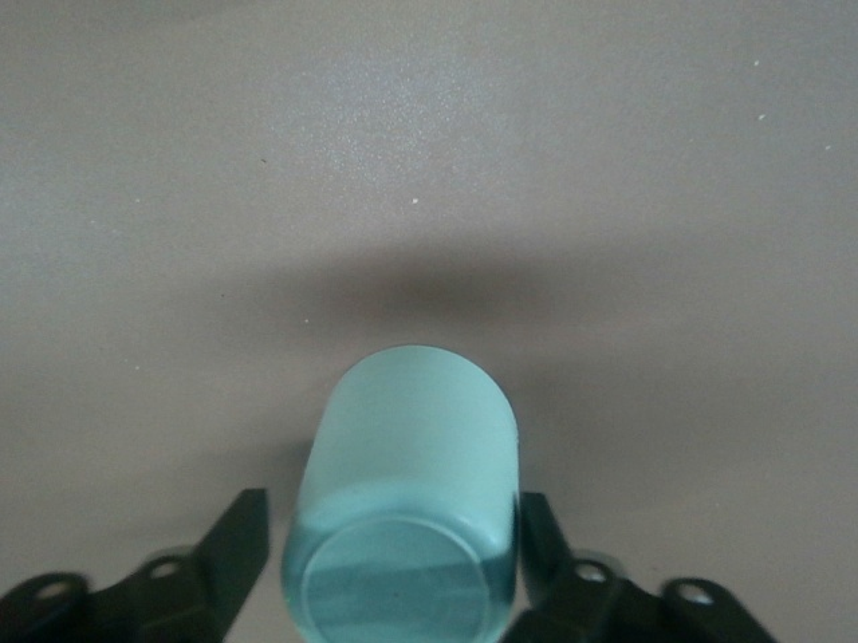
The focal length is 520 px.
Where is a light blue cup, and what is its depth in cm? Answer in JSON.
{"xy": [400, 552], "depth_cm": 11.4}
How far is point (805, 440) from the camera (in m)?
0.193
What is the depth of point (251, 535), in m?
0.141
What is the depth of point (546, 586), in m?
0.117
